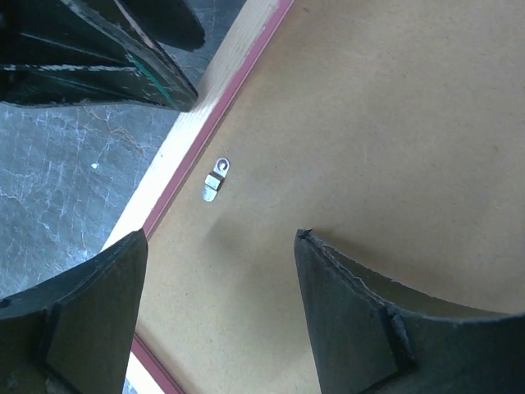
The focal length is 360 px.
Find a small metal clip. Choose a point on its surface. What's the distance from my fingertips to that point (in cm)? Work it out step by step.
Where the fingertips would meet: pixel (219, 238), depth ≈ 15.0 cm
Small metal clip: pixel (216, 176), depth ≈ 17.6 cm
Forward = object depth − fingertip depth = 17.6 − 15.0 = 2.6 cm
Right of the fingertips ≈ -0.2 cm
Down from the fingertips ≈ -2.8 cm
Straight-line distance = √(forward² + right² + down²) = √(2.6² + (-0.2)² + (-2.8)²) = 3.8 cm
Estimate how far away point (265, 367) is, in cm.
16.7
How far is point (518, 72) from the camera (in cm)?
12.4
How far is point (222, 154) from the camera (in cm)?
17.5
